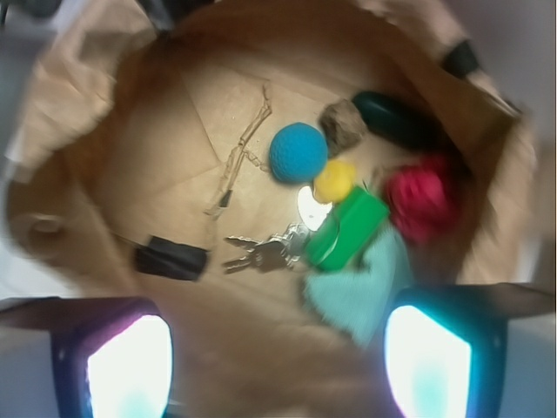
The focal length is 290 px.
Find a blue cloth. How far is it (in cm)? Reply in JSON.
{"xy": [362, 288], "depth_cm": 19.4}
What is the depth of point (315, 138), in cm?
19.6
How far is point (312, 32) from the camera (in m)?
0.20
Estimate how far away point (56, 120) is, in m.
0.11
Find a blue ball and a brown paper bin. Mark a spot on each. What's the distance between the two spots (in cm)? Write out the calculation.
Blue ball: at (298, 152), depth ≈ 19.3 cm
Brown paper bin: at (104, 173), depth ≈ 21.1 cm
Gap in the image plane ≈ 14.3 cm
Depth gap = 21.1 - 19.3 = 1.8 cm
Straight-line distance = sqrt(gap in the image plane^2 + depth gap^2) = sqrt(14.3^2 + 1.8^2) = 14.4 cm
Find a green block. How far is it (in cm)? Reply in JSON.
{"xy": [346, 228], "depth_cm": 20.1}
